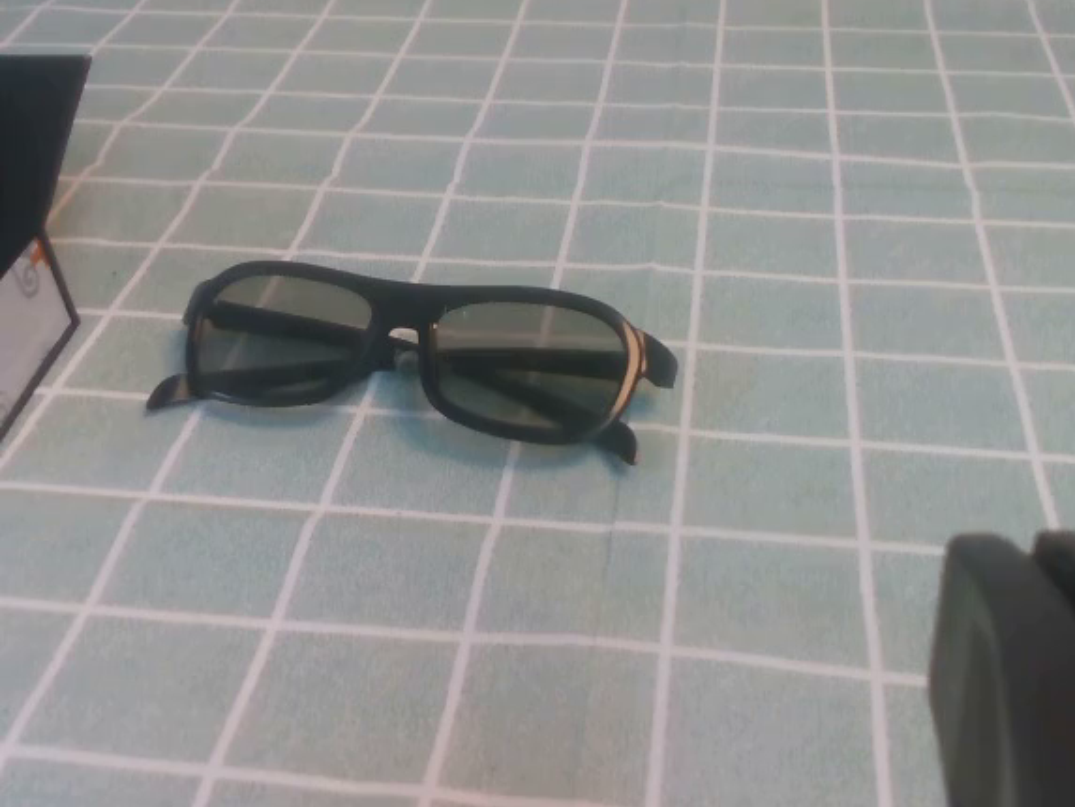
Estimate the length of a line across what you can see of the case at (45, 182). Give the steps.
True size ≈ 9.8 cm
Opposite edges: (45, 55), (45, 374)
Size in the image = 374 - 55 = 319 px
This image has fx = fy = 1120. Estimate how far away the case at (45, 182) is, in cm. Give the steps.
Depth = focal length × true size / size in the image = 1120 × 9.8 / 319 = 34.4 cm
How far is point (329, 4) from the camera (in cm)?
56.7
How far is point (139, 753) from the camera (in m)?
0.25
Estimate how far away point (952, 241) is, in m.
0.39
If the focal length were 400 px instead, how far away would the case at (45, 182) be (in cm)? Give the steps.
Depth = focal length × true size / size in the image = 400 × 9.8 / 319 = 12.3 cm
